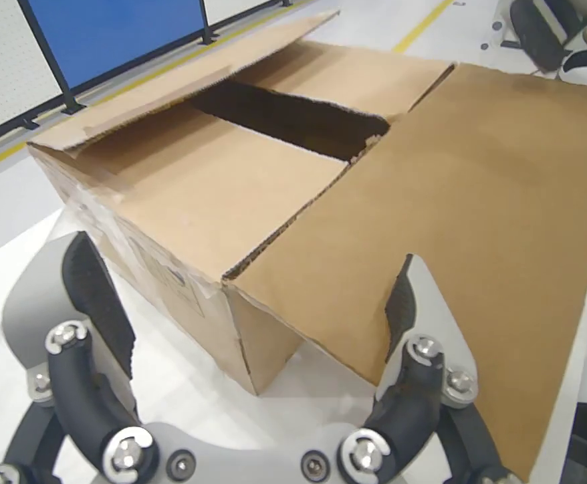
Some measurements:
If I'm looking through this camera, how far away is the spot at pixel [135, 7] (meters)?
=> 2.190 meters, roughly.
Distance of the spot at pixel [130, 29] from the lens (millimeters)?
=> I'd estimate 2219 millimeters.
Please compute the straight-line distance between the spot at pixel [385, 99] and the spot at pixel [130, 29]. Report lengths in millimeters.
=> 2791 millimeters or so.
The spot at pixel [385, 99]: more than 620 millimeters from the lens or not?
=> no
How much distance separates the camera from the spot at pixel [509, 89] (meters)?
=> About 0.264 meters.
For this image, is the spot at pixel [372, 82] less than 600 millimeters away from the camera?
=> yes
